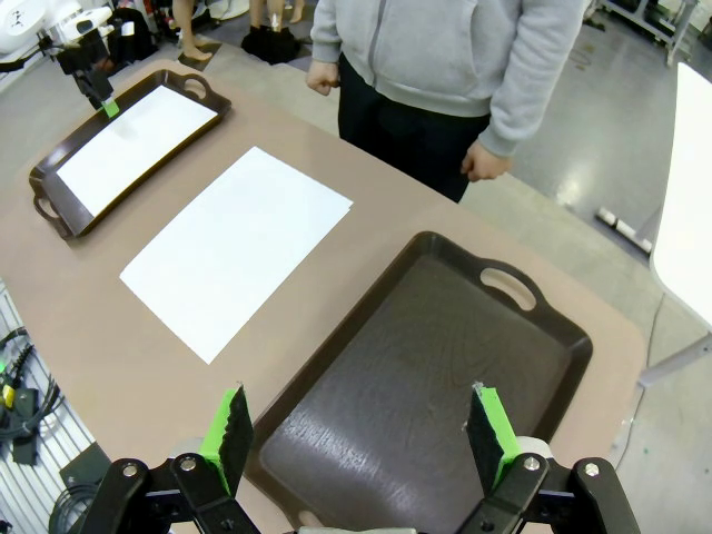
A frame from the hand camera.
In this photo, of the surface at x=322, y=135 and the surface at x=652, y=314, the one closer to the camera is the surface at x=322, y=135.
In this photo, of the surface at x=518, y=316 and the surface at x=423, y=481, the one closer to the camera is the surface at x=423, y=481.
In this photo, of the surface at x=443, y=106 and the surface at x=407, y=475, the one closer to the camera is the surface at x=407, y=475.
